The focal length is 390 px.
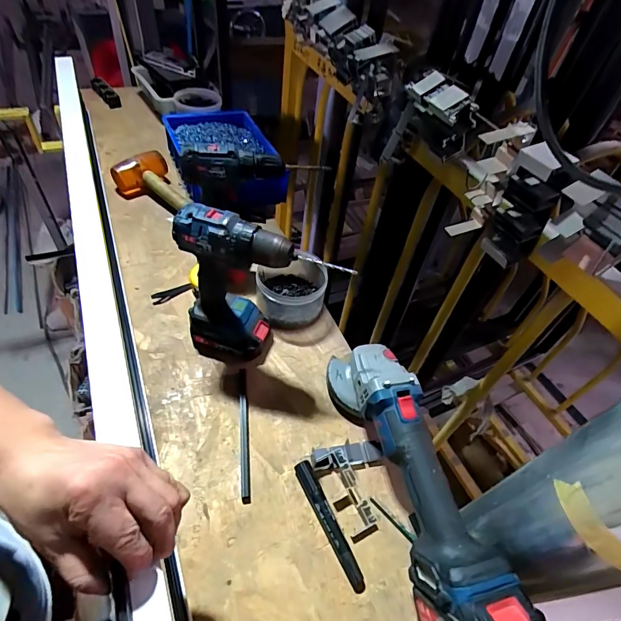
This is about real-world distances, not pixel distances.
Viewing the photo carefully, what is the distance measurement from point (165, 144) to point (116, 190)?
252 mm

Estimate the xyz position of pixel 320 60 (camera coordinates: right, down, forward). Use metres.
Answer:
(0.022, -0.540, 0.852)

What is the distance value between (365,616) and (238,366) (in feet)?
1.118

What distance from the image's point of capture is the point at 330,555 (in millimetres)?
446

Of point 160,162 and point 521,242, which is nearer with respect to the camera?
point 521,242

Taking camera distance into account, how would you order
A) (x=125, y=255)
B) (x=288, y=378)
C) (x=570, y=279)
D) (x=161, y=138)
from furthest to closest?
(x=161, y=138) > (x=125, y=255) > (x=288, y=378) > (x=570, y=279)

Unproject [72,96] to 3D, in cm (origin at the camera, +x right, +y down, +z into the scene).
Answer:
(-59.0, -53.1, 97.9)

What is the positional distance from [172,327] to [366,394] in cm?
33.6

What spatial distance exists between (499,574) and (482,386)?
36.3 cm

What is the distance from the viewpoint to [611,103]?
1.848 feet

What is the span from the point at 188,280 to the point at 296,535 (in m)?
0.446

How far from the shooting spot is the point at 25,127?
3.673ft

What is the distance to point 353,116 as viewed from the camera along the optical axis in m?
0.697

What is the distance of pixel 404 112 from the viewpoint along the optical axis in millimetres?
594

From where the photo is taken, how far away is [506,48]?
59.5cm

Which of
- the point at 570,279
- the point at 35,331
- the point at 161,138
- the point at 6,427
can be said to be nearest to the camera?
the point at 6,427

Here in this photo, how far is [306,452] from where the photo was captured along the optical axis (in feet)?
1.696

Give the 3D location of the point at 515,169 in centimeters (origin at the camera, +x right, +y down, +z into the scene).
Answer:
(24.4, -16.9, 47.1)

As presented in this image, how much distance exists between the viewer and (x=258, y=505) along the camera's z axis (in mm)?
473

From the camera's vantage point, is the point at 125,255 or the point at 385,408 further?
the point at 125,255

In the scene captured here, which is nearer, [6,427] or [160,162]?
[6,427]

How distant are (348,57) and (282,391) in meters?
0.574

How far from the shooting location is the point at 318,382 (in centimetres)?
59.1
